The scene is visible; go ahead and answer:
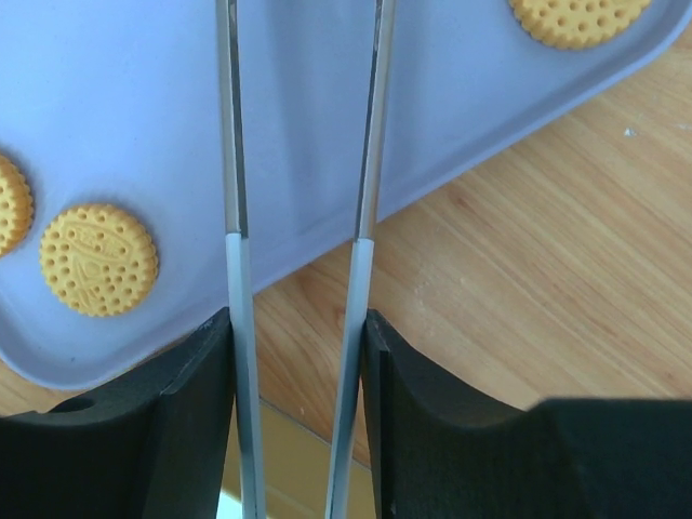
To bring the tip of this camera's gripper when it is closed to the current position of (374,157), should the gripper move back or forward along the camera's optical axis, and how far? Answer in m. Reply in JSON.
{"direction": "forward", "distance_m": 0.022}

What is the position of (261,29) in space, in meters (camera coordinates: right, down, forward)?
(-0.032, -0.085, 0.170)

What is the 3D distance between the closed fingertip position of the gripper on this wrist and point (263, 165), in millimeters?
66

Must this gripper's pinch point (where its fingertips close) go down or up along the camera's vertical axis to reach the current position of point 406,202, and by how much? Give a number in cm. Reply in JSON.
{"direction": "up", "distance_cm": 4.0}

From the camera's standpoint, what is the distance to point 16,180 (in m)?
0.179

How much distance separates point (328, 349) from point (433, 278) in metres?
0.054

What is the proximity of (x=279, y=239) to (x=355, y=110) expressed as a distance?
57 millimetres

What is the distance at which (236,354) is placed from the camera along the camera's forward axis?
0.127 metres

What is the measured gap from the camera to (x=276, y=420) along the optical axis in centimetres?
20.6

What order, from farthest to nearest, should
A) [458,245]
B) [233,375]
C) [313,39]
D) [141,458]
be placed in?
[458,245] → [313,39] → [233,375] → [141,458]

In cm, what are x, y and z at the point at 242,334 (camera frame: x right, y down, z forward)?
(-2.9, 2.1, 13.0)

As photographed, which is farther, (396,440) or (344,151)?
(344,151)

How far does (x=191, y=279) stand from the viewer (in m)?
0.192

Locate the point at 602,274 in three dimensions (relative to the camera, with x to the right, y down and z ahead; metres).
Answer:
(0.102, 0.006, 0.190)

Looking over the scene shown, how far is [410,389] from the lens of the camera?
82 millimetres

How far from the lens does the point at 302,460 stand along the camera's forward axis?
19.1 centimetres

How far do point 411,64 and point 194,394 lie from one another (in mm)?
139

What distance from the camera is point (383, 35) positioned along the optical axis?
16.5cm

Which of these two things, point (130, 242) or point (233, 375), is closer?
point (233, 375)

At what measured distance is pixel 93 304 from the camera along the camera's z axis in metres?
0.188

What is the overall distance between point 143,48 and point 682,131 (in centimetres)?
20.5

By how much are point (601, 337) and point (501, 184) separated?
0.253 ft

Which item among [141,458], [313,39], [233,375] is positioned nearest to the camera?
[141,458]

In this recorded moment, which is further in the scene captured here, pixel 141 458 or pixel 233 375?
pixel 233 375

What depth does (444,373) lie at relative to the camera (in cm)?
9.3

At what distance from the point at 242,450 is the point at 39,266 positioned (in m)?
0.132

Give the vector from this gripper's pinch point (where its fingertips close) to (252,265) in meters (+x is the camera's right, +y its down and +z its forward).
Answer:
(-0.023, -0.016, 0.037)
